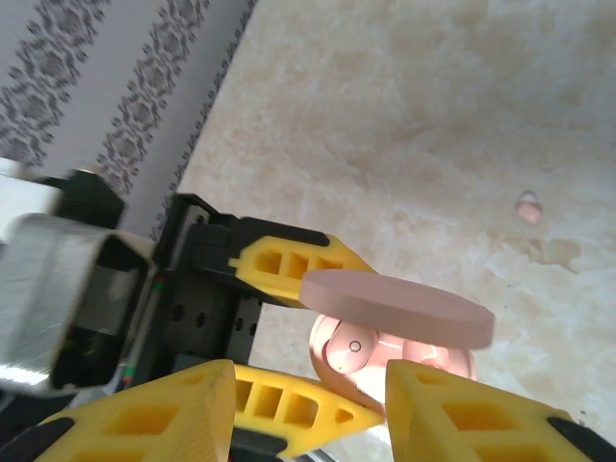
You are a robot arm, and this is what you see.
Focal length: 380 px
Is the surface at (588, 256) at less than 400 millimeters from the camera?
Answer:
yes
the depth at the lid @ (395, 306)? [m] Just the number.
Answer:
0.101
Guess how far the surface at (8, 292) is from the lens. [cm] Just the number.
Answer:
8.7
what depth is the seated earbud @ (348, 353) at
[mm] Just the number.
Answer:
130
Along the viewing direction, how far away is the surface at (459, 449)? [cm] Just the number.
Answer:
5.6
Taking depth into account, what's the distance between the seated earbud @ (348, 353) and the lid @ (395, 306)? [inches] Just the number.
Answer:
1.5
